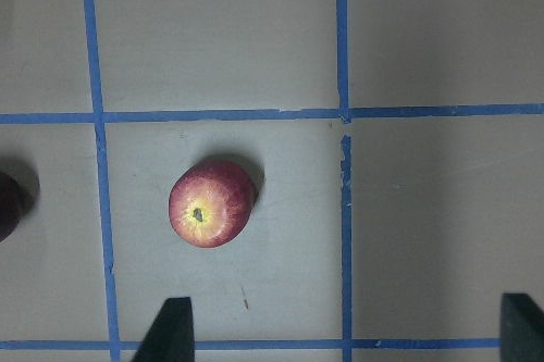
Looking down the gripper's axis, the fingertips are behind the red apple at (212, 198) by 27.3 centimeters.
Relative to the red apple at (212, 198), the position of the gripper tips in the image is lower.
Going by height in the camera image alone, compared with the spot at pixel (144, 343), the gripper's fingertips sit higher.
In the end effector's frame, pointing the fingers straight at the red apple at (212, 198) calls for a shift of 9.4 centimeters left and 3.7 centimeters down.
